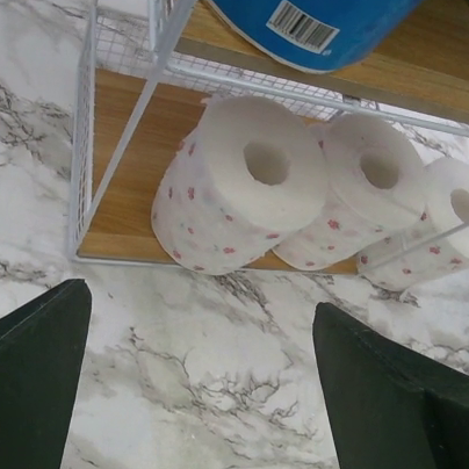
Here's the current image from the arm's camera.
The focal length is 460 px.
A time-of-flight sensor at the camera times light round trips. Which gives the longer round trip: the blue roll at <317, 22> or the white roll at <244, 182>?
The white roll.
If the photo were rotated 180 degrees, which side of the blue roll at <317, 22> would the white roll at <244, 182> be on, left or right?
Right.
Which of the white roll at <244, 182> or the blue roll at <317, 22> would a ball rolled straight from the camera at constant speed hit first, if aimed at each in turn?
The blue roll.
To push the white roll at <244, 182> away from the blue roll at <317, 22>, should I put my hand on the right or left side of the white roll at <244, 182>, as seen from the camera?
Right.
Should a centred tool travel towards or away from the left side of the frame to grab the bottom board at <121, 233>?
Towards.
